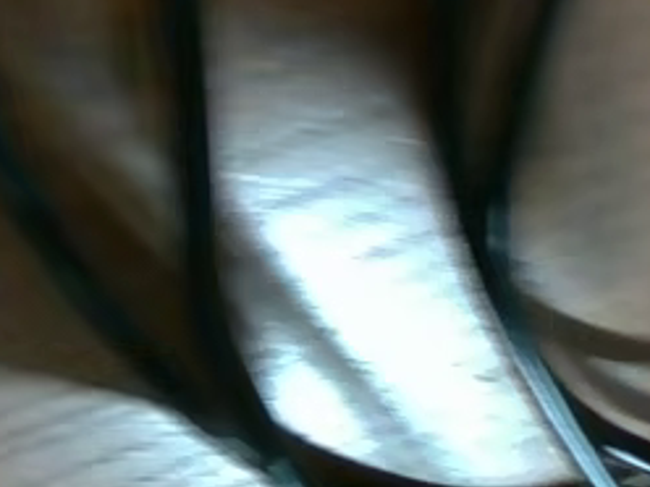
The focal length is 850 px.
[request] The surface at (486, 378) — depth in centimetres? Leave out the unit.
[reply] 11.6
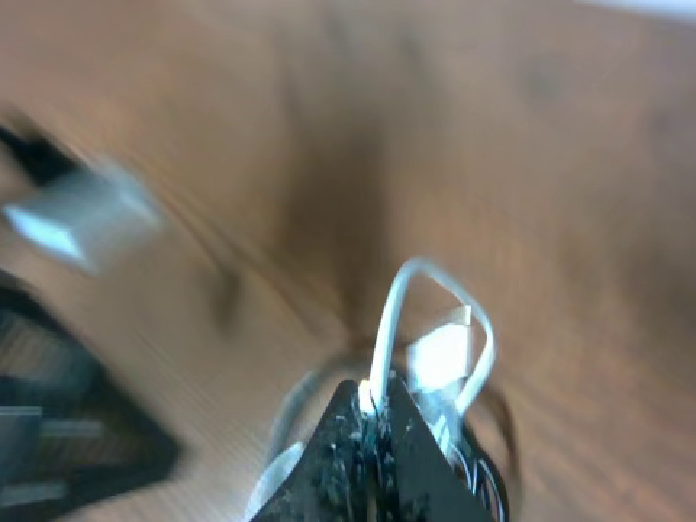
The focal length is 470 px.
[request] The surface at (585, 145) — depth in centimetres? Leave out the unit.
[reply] 32.9
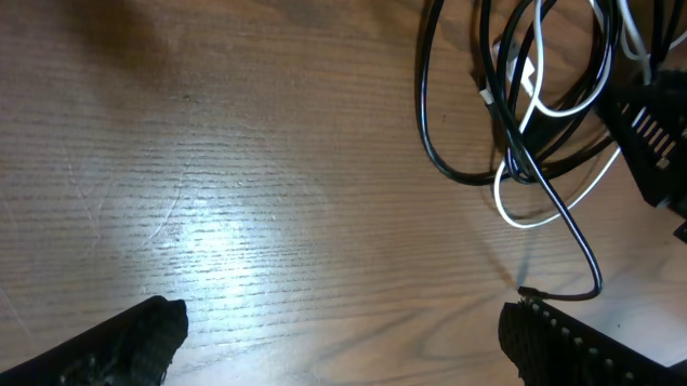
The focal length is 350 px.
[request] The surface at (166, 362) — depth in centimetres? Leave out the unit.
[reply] 9.6
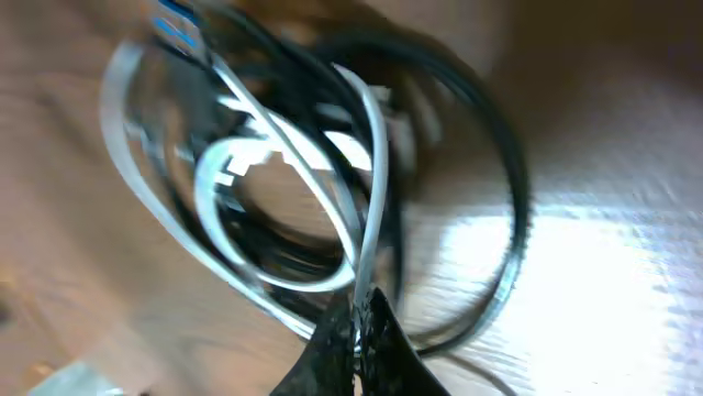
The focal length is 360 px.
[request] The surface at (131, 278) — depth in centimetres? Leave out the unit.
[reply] 30.0
